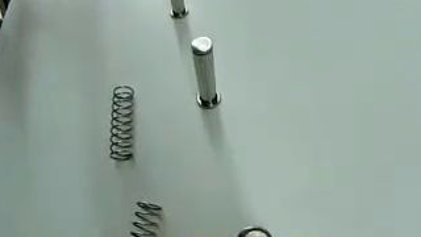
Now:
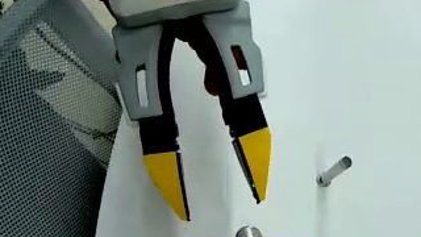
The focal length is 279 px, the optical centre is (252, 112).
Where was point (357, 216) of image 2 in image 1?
[234, 34]
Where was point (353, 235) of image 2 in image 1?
[235, 53]
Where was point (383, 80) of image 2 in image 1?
out of view
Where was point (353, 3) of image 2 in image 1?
out of view
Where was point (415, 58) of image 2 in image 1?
out of view
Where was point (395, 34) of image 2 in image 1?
out of view
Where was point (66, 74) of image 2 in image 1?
out of view
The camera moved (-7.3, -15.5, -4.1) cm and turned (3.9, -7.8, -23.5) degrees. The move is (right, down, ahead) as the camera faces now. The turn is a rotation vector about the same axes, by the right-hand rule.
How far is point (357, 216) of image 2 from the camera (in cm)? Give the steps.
Match in image 1: (234, 34)
Lens distortion: too large to triangulate
Depth by eye: about 26.9 cm
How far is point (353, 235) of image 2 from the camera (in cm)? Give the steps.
Match in image 1: (235, 53)
Lens distortion: too large to triangulate
Depth by eye: about 25.8 cm
